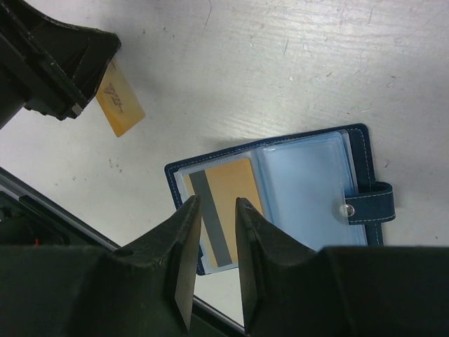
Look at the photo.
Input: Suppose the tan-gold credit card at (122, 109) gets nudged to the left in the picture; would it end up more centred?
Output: no
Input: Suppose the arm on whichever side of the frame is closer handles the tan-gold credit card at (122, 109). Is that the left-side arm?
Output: yes
